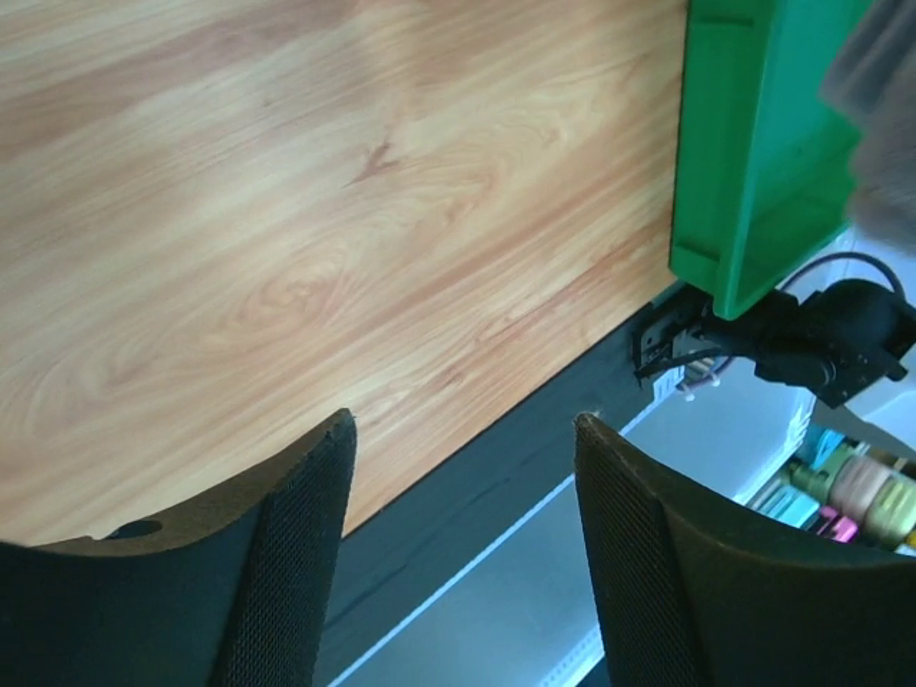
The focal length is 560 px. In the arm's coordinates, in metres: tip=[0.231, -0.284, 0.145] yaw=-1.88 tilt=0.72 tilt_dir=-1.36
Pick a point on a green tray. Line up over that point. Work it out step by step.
Green tray: pixel (759, 42)
Going straight down, the gripper lands at: (276, 268)
Offset right in the image: about 0.258 m
Offset up in the image: about 0.087 m
Image right, in the arm's axes = (cos(yaw), sin(yaw)) = (cos(-1.88), sin(-1.88)) = (-0.304, -0.953)
Image up, in the arm's axes = (-sin(yaw), cos(yaw)) = (0.953, -0.304)
Move = offset right * image right + offset up * image up = 0.258 * (-0.304, -0.953) + 0.087 * (0.953, -0.304) = (0.004, -0.272) m
New position = tip + move = (0.231, -0.284) + (0.004, -0.272) = (0.235, -0.556) m
Length of the move = sqrt(0.004^2 + (-0.272)^2) = 0.272 m
Lined up to begin with (within 0.02 m)? 0.272 >= 0.02, so no
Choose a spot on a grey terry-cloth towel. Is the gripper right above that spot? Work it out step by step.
Grey terry-cloth towel: pixel (869, 85)
Going straight down, the gripper lands at: (276, 268)
Offset right in the image: about 0.138 m
Offset up in the image: about 0.079 m
Image right, in the arm's axes = (cos(yaw), sin(yaw)) = (cos(-1.88), sin(-1.88)) = (-0.304, -0.953)
Image up, in the arm's axes = (-sin(yaw), cos(yaw)) = (0.953, -0.304)
Move = offset right * image right + offset up * image up = 0.138 * (-0.304, -0.953) + 0.079 * (0.953, -0.304) = (0.033, -0.156) m
New position = tip + move = (0.231, -0.284) + (0.033, -0.156) = (0.264, -0.440) m
Length of the move = sqrt(0.033^2 + (-0.156)^2) = 0.159 m
Lined up (within 0.02 m)? 0.159 >= 0.02, so no
